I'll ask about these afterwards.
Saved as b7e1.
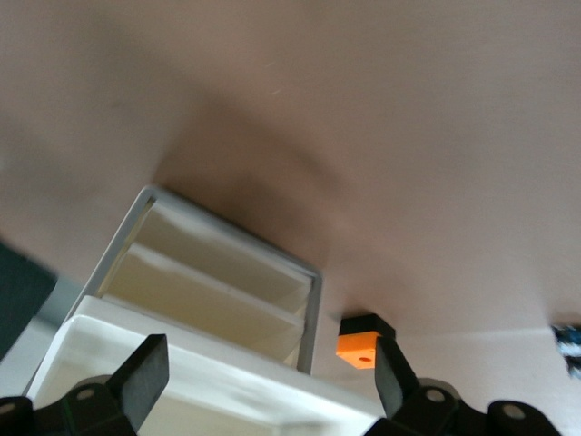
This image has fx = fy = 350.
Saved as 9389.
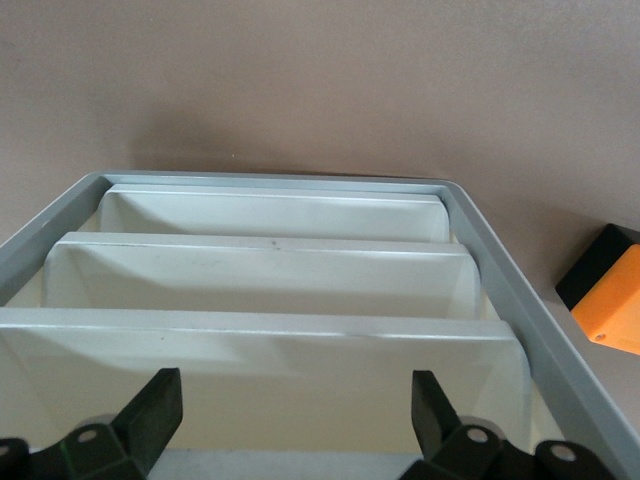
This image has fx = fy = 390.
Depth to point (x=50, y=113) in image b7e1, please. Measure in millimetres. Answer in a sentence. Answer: Point (x=50, y=113) in image b7e1 sits about 398 mm away.
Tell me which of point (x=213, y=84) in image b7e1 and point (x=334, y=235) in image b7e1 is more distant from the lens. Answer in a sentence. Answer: Point (x=334, y=235) in image b7e1 is deeper.
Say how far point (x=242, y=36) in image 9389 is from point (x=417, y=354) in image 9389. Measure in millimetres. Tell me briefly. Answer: About 225 mm, straight-line.
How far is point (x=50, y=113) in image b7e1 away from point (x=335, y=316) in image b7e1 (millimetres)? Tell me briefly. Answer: 520 mm or so.
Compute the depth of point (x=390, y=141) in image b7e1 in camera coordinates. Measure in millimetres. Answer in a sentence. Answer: It's 335 mm away.
